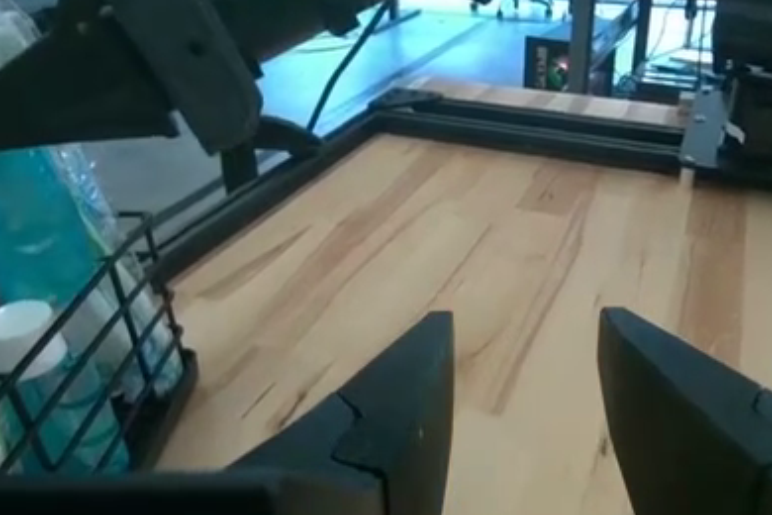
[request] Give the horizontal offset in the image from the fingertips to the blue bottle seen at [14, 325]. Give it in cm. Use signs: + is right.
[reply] -17.3
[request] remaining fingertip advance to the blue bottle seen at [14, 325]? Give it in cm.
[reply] 10.0
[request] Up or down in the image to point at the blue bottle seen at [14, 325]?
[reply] down
